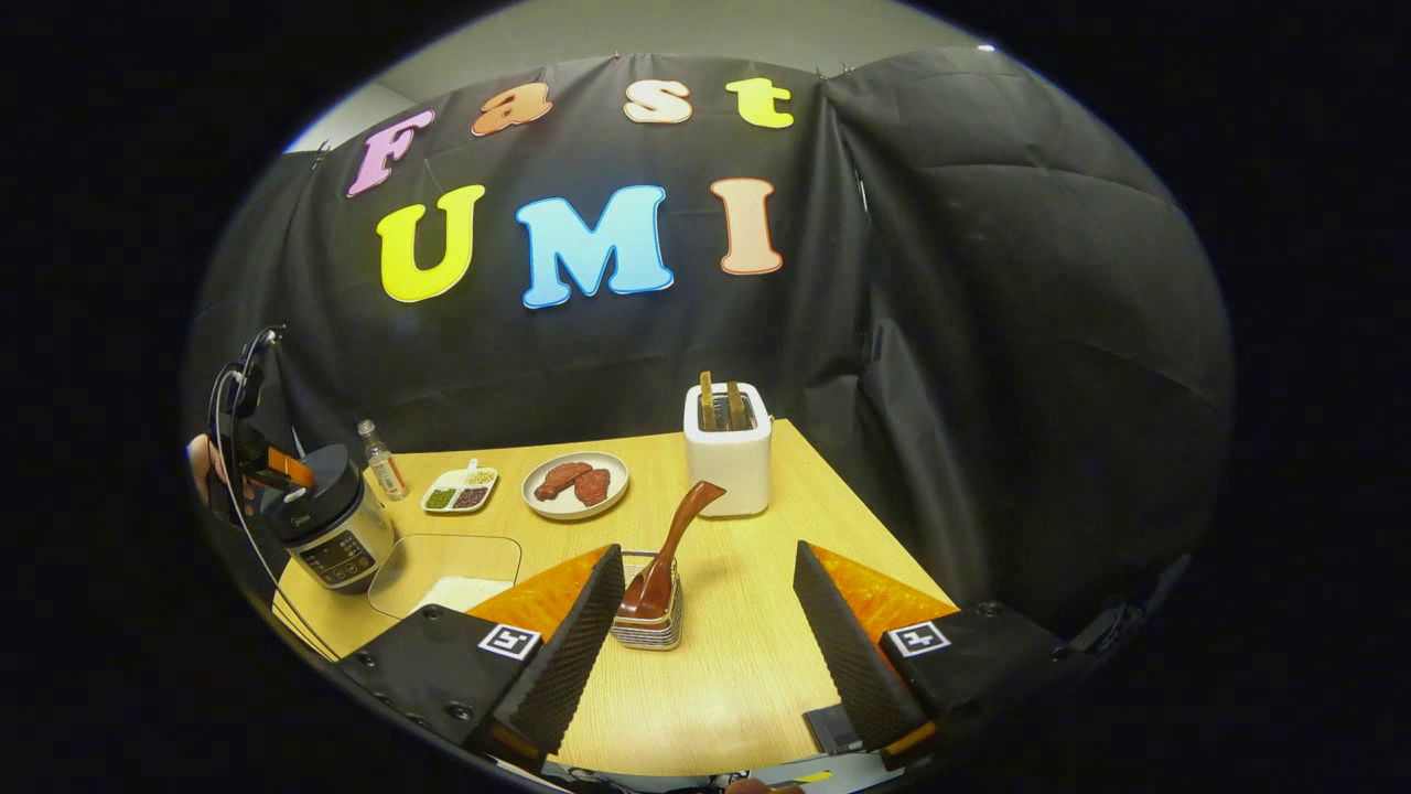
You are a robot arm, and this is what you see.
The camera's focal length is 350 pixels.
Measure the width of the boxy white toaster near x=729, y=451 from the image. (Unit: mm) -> 114 millimetres
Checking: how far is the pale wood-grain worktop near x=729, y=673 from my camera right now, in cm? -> 25.6 centimetres
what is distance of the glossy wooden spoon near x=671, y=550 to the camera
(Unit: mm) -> 316 millimetres
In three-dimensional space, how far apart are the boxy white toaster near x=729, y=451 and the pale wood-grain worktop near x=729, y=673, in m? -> 0.315 metres
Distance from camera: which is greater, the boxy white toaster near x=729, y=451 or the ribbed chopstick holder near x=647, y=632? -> the boxy white toaster
